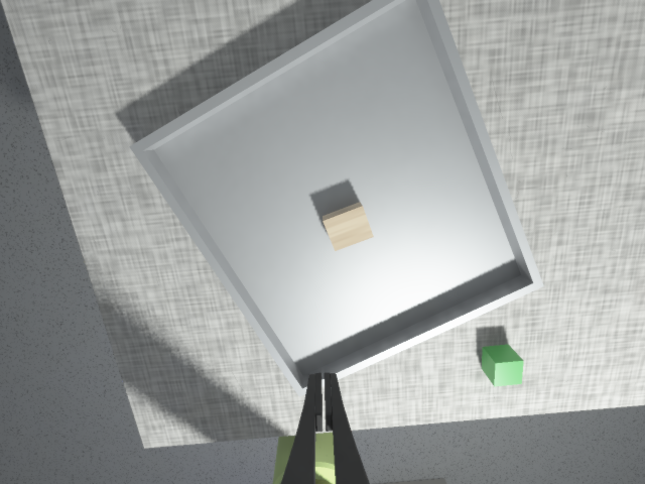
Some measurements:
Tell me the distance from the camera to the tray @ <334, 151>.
approx. 26.2 cm
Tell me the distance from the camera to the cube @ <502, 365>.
approx. 29.7 cm
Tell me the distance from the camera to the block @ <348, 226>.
approx. 26.3 cm
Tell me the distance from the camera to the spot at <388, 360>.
approx. 32.3 cm
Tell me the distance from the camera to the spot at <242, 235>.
approx. 28.1 cm
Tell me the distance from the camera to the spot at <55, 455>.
approx. 126.0 cm
